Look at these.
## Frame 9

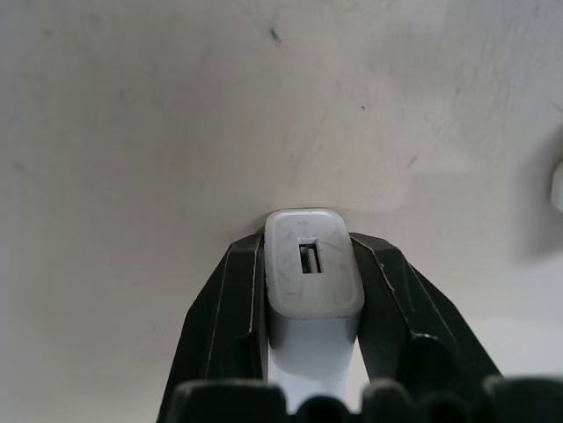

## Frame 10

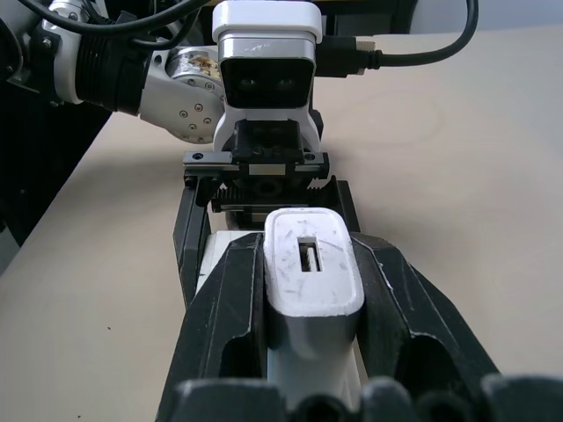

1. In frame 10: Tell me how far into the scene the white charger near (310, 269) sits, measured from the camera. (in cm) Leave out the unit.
8.2
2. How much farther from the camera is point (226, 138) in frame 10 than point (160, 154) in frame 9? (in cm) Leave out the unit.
11.2
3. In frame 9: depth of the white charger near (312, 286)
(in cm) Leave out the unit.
8.0
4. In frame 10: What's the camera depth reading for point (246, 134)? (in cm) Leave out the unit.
17.3
